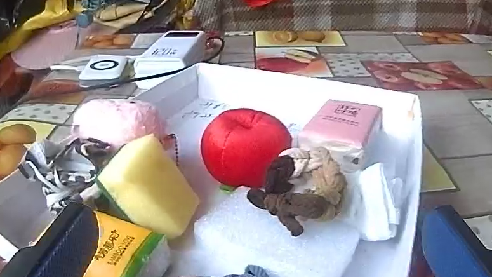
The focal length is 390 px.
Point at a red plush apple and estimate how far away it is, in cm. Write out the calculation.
Location: (244, 140)
Edge pixels: (218, 182), (264, 112)
Size in the image = √((264 − 218)² + (182 − 112)²) = 84 px
True size ≈ 6.4 cm
Distance from the camera = focal length × true size / size in the image = 390 × 6.4 / 84 = 29.7 cm
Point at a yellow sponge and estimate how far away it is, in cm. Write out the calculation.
Location: (151, 186)
Edge pixels: (118, 151), (186, 229)
Size in the image = √((186 − 118)² + (229 − 151)²) = 103 px
True size ≈ 6.3 cm
Distance from the camera = focal length × true size / size in the image = 390 × 6.3 / 103 = 23.9 cm
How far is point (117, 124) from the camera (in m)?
0.25
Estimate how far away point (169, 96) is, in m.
0.40
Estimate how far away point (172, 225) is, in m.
0.23
